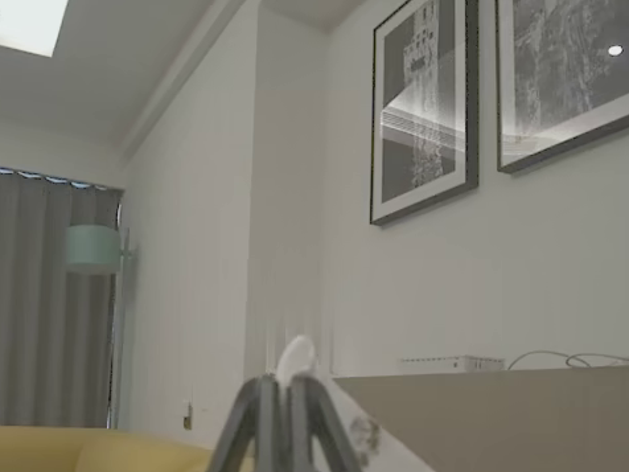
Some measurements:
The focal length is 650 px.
Can you tell me whether pixel (313, 50) or pixel (126, 49) is closer to the camera?
Pixel (313, 50)
Can you tell me whether pixel (344, 53) or pixel (604, 304) is closer to the camera?
Pixel (604, 304)
Can you tell me whether pixel (21, 218) or pixel (408, 35) is closer to the camera?
Pixel (408, 35)
How far apart are pixel (408, 35) and pixel (171, 160) in real space, point to point? Round it. Spell it out.
One hundred forty-eight centimetres
What's the z-distance of pixel (171, 160) from the camera? Round it. Spell it out.
Three hundred four centimetres
